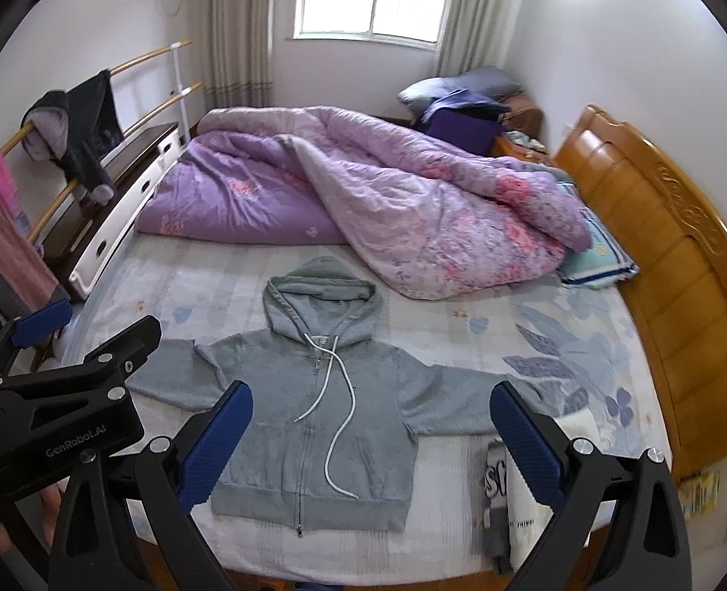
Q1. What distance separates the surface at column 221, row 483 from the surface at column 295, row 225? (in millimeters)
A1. Somewhere around 720 mm.

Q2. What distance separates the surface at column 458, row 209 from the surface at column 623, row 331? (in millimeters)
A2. Somewhere around 806 mm.

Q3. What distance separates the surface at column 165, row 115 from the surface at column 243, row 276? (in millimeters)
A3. Somewhere around 2271 mm.

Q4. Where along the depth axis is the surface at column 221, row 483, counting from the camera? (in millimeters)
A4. It's 481 mm away.

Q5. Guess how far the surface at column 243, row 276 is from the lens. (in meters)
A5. The camera is 0.808 m from the surface at column 243, row 276.

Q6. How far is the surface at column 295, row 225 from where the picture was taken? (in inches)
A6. It's 33.9 in away.

